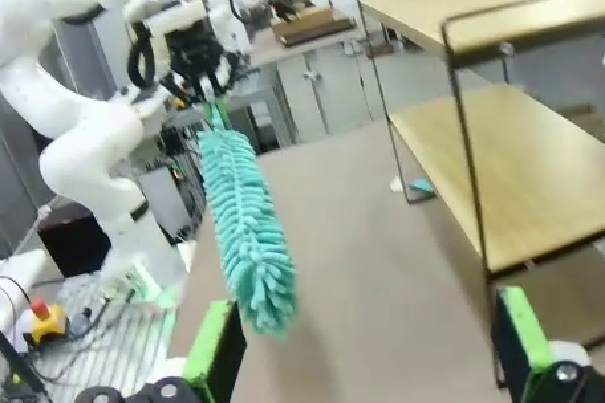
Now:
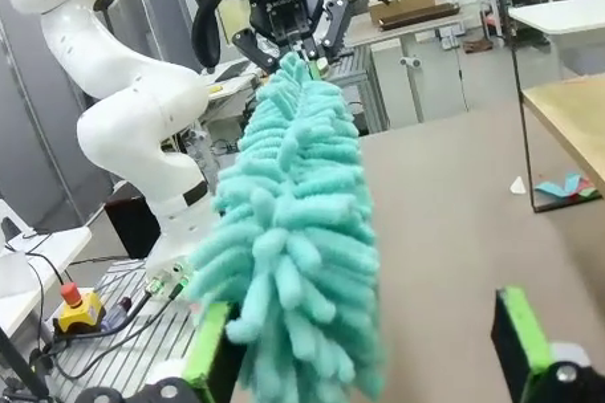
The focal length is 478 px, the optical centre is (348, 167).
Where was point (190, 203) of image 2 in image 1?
[135, 220]
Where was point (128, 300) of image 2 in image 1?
[87, 309]
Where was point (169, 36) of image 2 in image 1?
[79, 59]
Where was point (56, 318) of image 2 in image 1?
[27, 332]
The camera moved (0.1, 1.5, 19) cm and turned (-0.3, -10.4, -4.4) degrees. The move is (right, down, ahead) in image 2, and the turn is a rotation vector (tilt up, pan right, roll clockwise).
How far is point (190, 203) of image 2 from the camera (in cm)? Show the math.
Same point in image 1: (135, 220)
Lens distortion: too large to triangulate
Estimated depth ≈ 80.6 cm
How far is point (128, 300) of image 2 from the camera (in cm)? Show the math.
Same point in image 1: (87, 309)
Lens distortion: too large to triangulate
Estimated depth ≈ 86.6 cm
